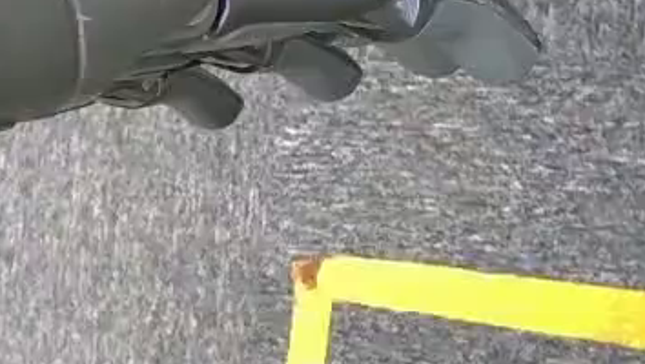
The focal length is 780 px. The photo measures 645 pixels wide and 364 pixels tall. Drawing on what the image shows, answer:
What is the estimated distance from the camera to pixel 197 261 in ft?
2.724

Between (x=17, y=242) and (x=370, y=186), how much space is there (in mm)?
528

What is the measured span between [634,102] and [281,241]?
1.143 feet

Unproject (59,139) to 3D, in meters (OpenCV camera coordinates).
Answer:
(-0.325, -0.051, 0.974)

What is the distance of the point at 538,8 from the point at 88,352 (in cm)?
63.0

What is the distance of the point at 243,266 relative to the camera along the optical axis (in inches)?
31.28

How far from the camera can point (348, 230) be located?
728 mm

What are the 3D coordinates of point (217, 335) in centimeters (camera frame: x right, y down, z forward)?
(-11.0, 16.2, 80.6)

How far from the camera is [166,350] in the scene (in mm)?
845

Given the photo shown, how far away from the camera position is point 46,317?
96.4cm

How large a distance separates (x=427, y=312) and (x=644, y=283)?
183 millimetres

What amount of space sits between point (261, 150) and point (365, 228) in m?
0.147

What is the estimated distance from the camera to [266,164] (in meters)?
0.789

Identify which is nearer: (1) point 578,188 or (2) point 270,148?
(1) point 578,188

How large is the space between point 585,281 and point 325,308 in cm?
24.6

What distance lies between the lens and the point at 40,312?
3.186ft

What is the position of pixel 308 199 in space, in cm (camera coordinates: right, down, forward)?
(-1.3, 1.8, 75.7)

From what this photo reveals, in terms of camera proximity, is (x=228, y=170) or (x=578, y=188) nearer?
(x=578, y=188)

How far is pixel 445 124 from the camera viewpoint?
0.684 m

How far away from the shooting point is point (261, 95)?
80.1 centimetres
